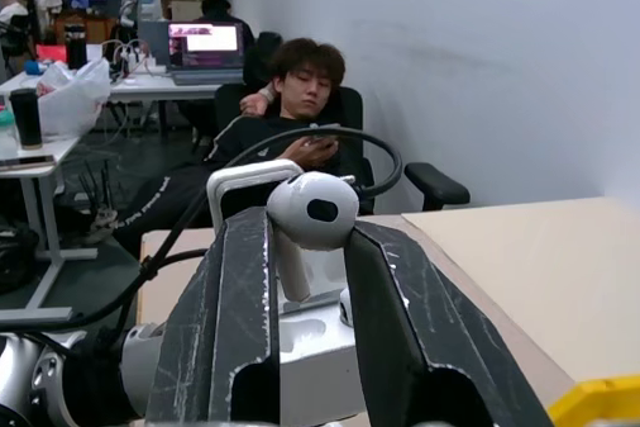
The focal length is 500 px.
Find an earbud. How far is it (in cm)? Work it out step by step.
Position in the image: (314, 207)
Endpoints: (293, 240), (336, 176)
Apparent span = √((336 - 293)² + (240 - 176)²) = 77 px
Actual span ≈ 1.5 cm
Depth = focal length × actual span / apparent span = 500 × 1.5 / 77 = 9.7 cm
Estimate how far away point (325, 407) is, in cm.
17.5
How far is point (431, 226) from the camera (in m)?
0.750
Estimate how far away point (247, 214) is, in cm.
9.3
